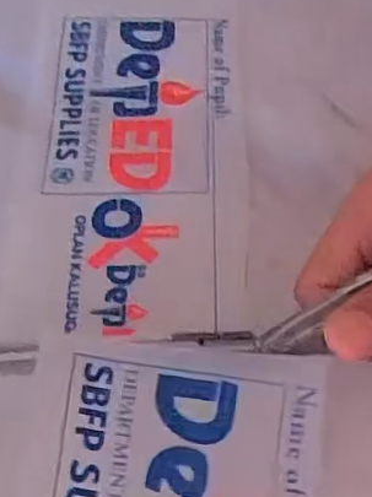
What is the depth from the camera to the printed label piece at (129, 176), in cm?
37.1
